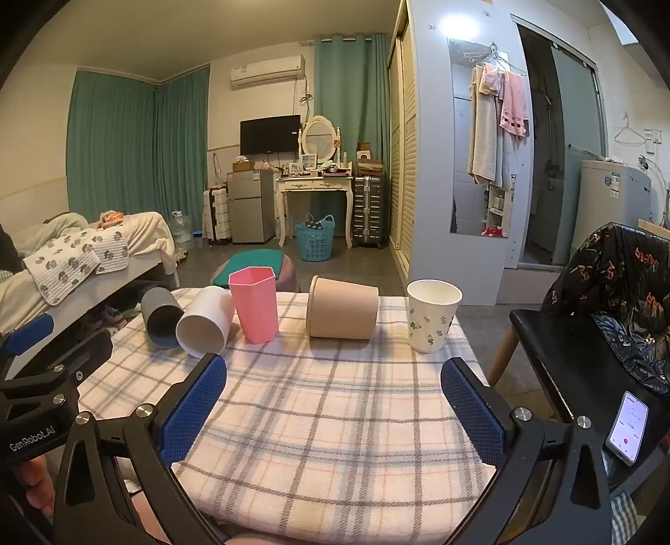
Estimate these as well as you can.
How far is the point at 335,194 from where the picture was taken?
It's roughly 259.0 centimetres from the lens.
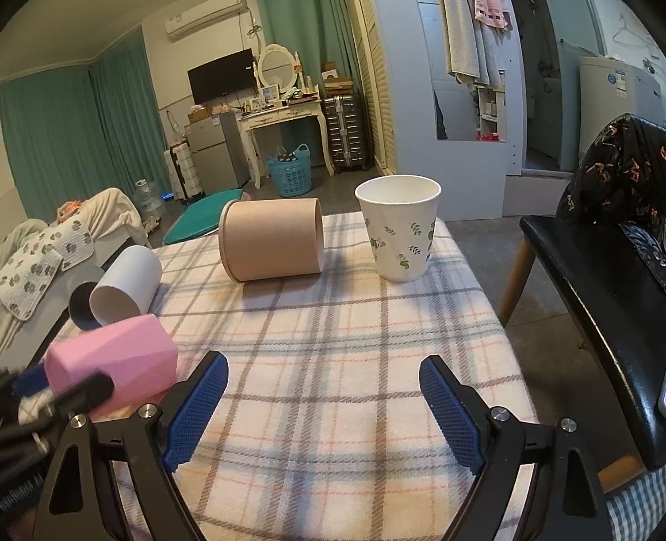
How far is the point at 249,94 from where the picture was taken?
It's roughly 225.2 centimetres from the lens.
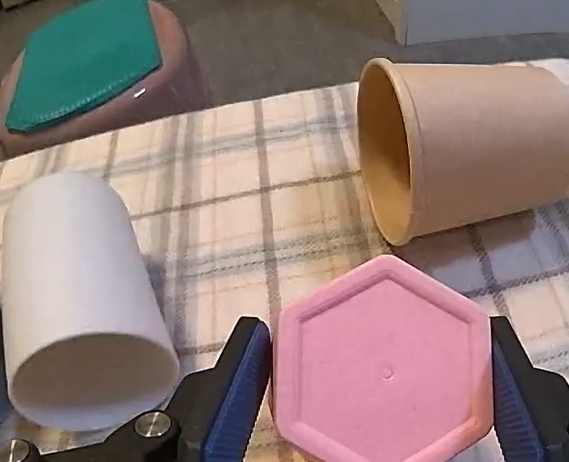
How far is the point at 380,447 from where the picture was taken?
It's roughly 9.2 centimetres from the lens.
